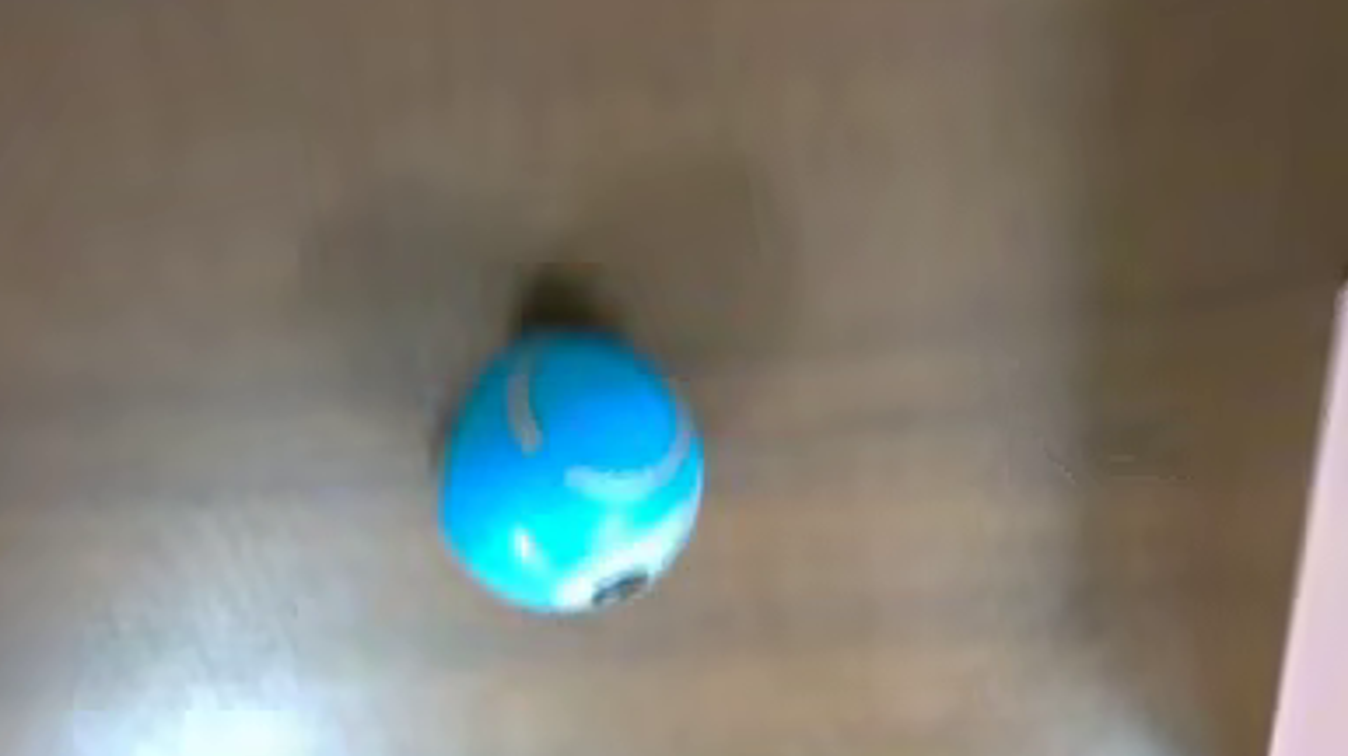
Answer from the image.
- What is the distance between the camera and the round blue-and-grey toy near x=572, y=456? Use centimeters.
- Around 22.8 cm
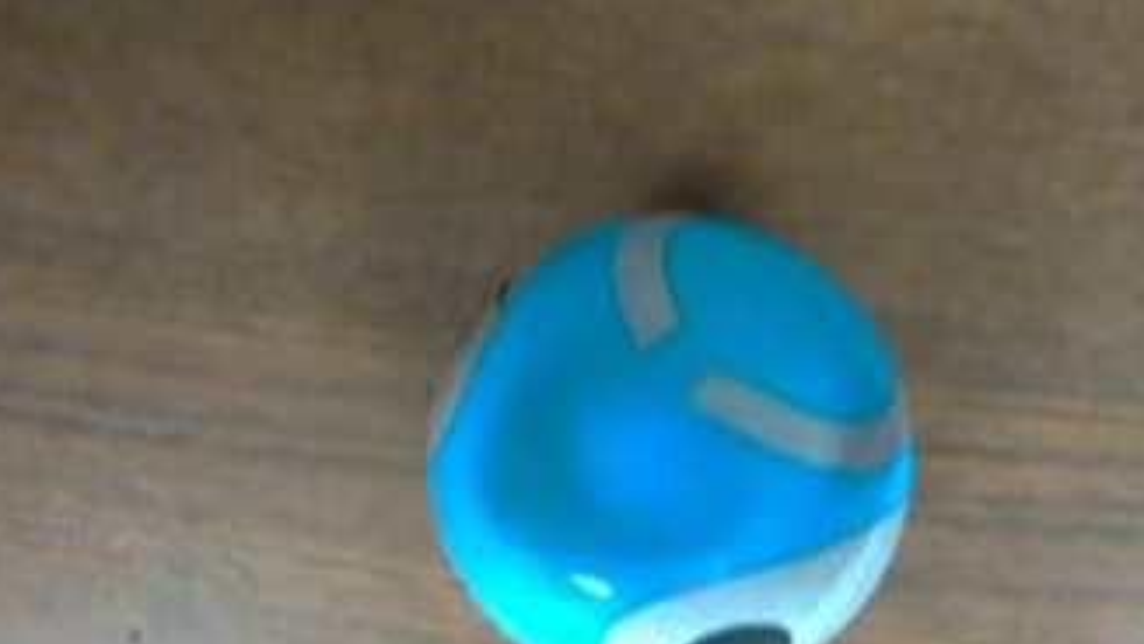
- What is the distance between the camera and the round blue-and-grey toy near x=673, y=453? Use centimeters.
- Around 12.0 cm
